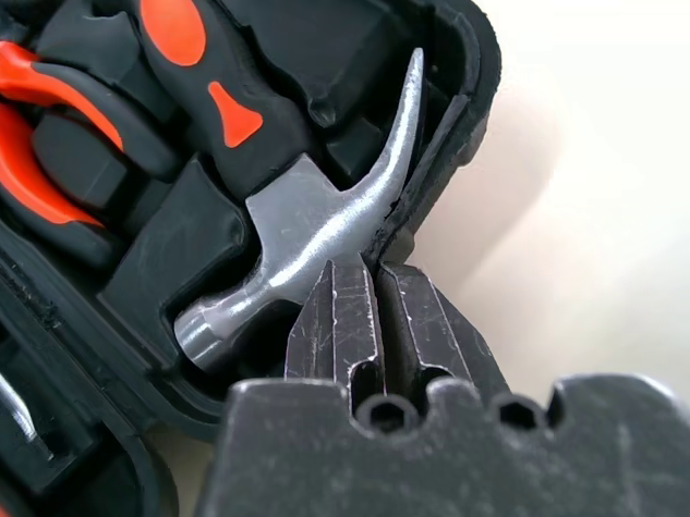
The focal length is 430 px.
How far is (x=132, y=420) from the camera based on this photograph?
11.1cm

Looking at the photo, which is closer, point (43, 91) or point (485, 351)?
point (485, 351)

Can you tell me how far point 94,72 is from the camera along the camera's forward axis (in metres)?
0.114

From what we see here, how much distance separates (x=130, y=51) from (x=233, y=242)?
0.059m

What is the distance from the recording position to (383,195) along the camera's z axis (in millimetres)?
90

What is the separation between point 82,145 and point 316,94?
0.095 meters

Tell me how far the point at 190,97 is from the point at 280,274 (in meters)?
0.049

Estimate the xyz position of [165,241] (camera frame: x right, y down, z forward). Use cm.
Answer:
(-4.4, -0.4, 10.6)

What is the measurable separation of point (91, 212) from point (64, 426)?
0.222 feet

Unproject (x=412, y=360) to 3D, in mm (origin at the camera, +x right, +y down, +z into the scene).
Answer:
(9, 14, 59)

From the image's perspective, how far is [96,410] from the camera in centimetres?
11.7

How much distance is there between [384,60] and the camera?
0.097 m

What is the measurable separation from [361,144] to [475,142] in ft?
0.083

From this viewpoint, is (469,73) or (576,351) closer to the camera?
(469,73)

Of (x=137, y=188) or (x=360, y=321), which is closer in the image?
(x=360, y=321)

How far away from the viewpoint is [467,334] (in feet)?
0.209

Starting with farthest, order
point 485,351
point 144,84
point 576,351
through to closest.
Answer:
point 576,351
point 144,84
point 485,351

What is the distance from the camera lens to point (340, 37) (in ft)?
0.315

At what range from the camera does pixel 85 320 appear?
113 millimetres

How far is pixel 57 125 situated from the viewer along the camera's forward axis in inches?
5.59

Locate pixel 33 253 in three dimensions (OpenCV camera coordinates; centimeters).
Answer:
(-10.0, -0.2, 13.6)

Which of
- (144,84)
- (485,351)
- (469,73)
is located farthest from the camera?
(144,84)
